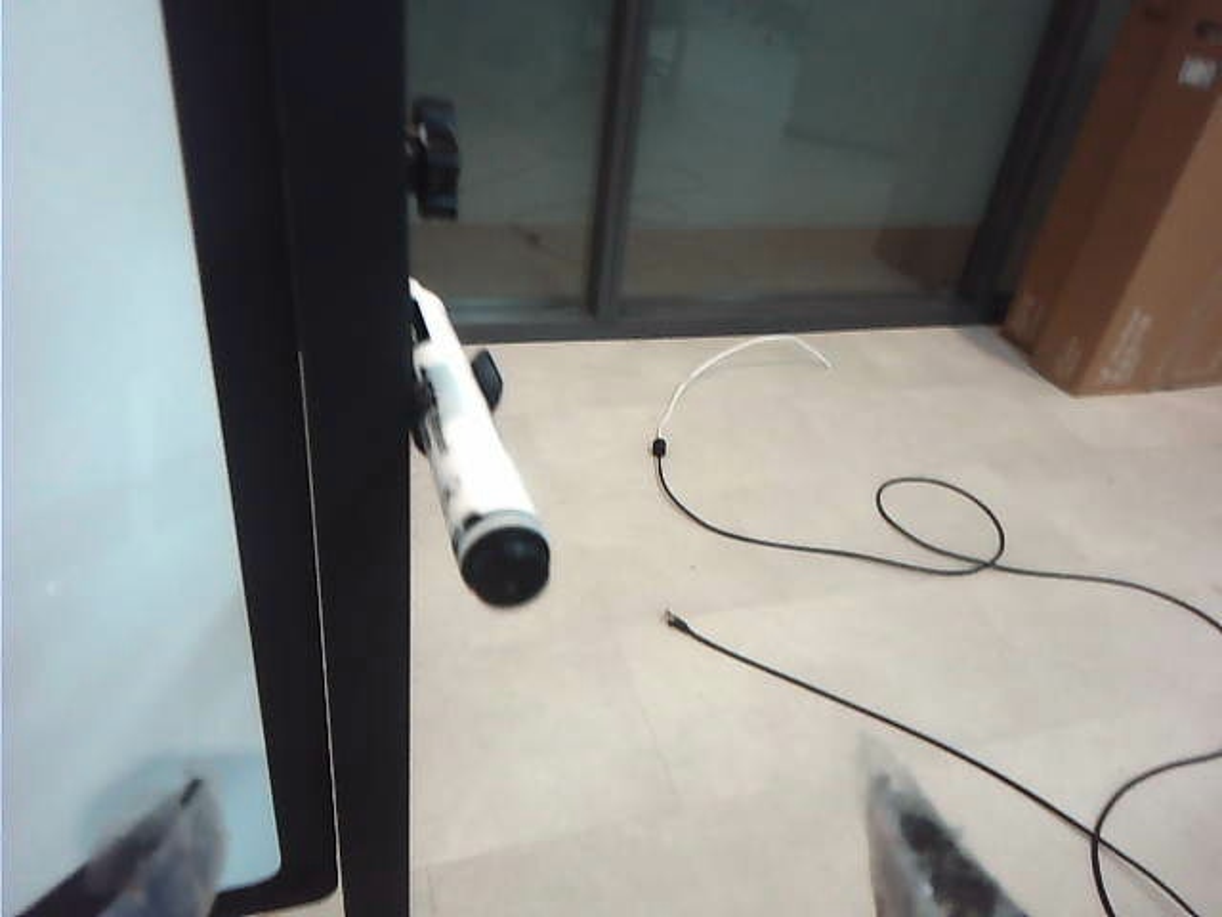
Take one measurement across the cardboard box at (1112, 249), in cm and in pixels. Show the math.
Real size ~ 80.6 cm
Endpoints: (1112, 48), (1112, 392)
Size in pixels = 392 - 48 = 344 px
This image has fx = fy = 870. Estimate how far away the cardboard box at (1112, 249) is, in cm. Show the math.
Depth = focal length * real size / size in pixels = 870 * 80.6 / 344 = 203.8 cm
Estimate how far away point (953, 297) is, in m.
2.375
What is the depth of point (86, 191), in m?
0.151
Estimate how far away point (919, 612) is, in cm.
141.5
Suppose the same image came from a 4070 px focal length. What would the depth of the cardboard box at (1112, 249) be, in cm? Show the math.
Depth = focal length * real size / size in pixels = 4070 * 80.6 / 344 = 953.6 cm
